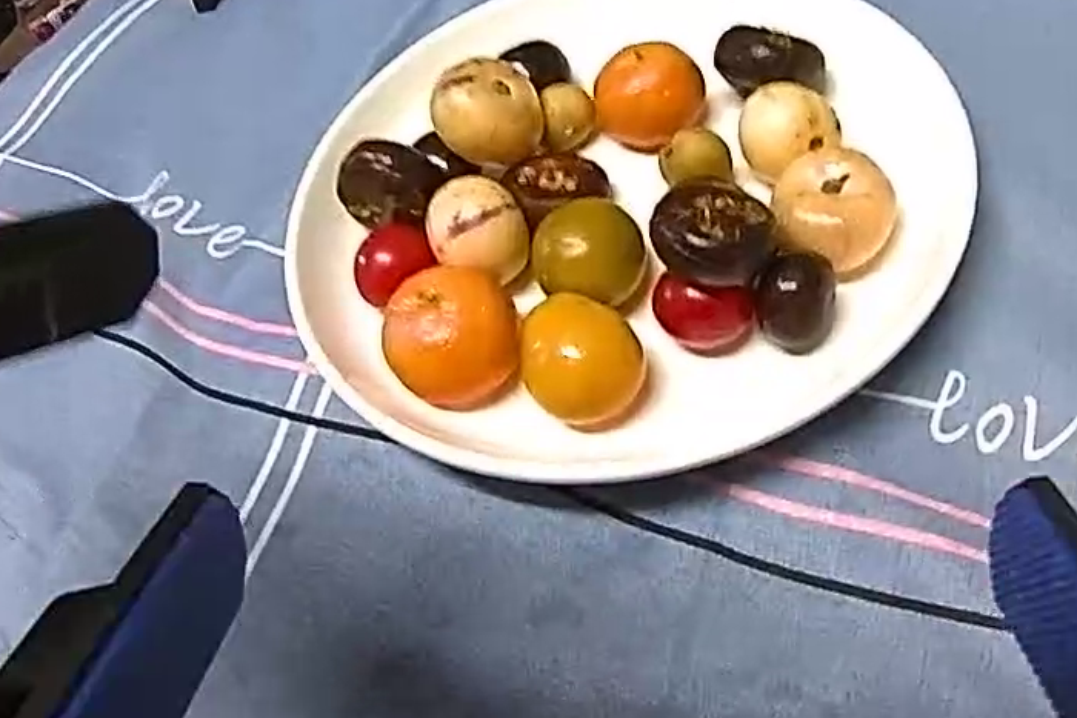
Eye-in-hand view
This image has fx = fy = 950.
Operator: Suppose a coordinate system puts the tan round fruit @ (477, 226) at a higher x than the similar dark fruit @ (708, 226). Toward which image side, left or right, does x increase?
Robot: left
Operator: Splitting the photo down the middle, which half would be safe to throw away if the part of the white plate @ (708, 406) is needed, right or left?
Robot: left
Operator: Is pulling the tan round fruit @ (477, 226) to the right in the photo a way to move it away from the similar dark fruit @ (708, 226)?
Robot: no
